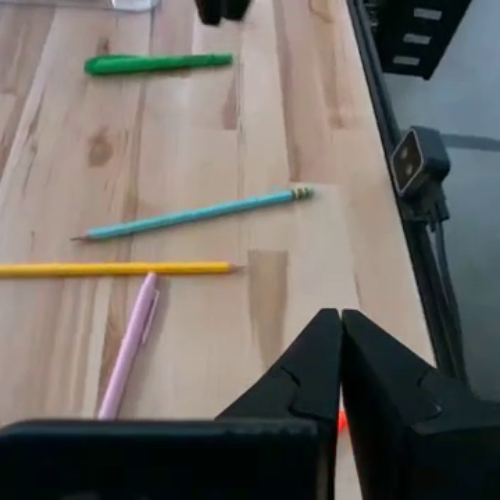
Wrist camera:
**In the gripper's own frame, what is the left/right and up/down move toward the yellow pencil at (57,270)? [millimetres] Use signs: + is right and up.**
[-179, -59]

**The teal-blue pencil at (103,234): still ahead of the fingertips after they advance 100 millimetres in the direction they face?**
Yes

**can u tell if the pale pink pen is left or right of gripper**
left

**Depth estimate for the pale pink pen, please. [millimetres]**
305

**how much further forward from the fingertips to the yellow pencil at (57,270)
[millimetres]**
184

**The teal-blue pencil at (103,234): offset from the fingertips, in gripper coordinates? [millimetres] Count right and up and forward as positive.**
[-157, -42, 213]

